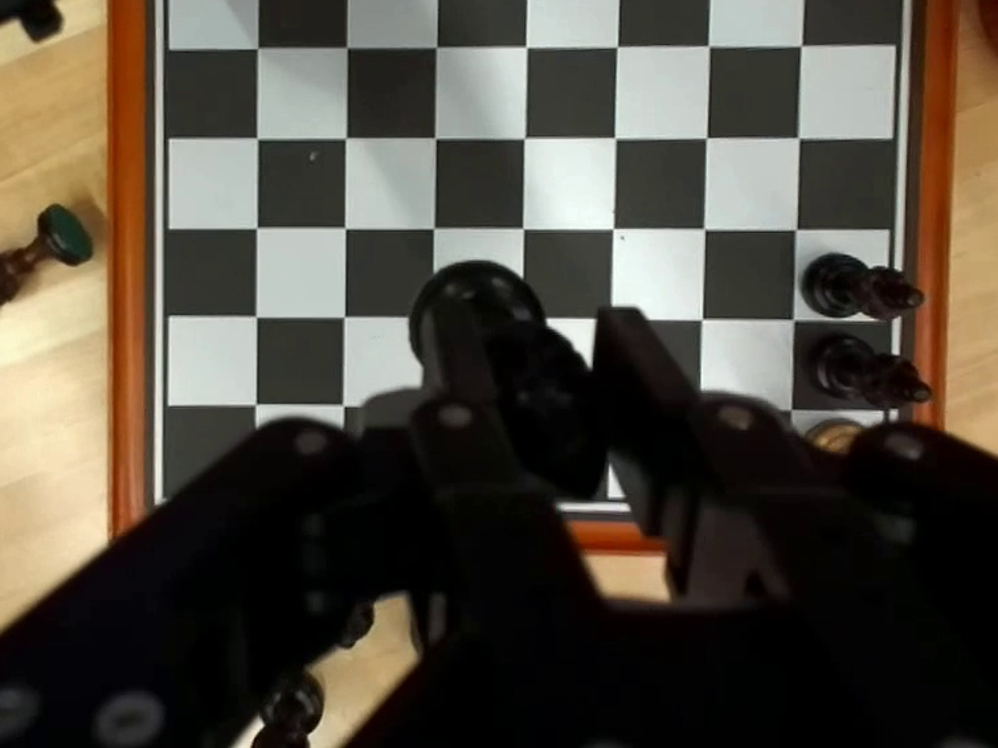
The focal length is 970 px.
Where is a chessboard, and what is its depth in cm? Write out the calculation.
Pixel: (532, 50)
Endpoints: (113, 162), (945, 157)
Size in pixels = sqrt((945 - 113)**2 + (162 - 157)**2) = 832 px
True size ~ 36.5 cm
Depth = focal length * true size / size in pixels = 970 * 36.5 / 832 = 42.6 cm
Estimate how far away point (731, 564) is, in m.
0.106
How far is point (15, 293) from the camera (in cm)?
44.5
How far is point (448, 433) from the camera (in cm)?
12.2
